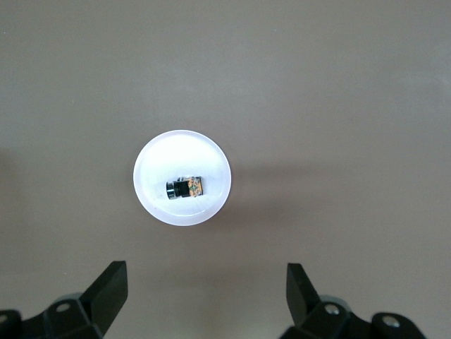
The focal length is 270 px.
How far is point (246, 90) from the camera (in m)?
0.51
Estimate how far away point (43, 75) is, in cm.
50.0
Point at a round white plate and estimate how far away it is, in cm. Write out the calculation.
Pixel: (176, 155)
Edges: (133, 177), (230, 177)
Apparent size = 230 - 133 = 97 px
Physical size ≈ 18.6 cm
Distance = focal length × physical size / apparent size = 270 × 18.6 / 97 = 51.8 cm
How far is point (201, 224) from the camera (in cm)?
55.1
